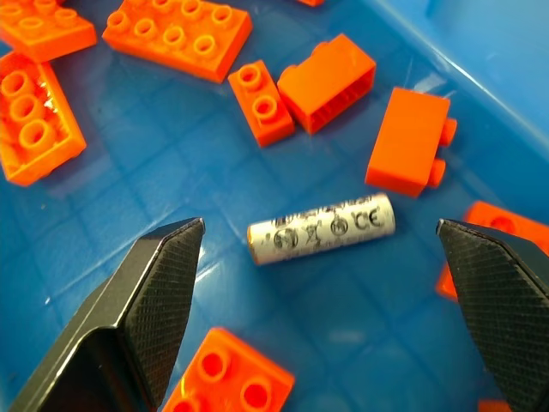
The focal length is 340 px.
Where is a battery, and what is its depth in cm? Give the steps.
Position in the image: (349, 222)
Edges: (248, 247), (392, 212)
Apparent size = √((392 - 248)² + (247 - 212)²) = 148 px
Physical size ≈ 4.5 cm
Distance = focal length · physical size / apparent size = 340 · 4.5 / 148 = 10.3 cm
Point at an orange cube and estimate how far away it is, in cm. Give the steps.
Position in the image: (403, 166)
Edges: (399, 193), (426, 94)
Apparent size = √((426 - 399)² + (193 - 94)²) = 103 px
Physical size ≈ 3.4 cm
Distance = focal length · physical size / apparent size = 340 · 3.4 / 103 = 11.2 cm
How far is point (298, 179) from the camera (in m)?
0.123
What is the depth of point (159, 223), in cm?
12.5
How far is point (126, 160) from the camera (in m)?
0.134
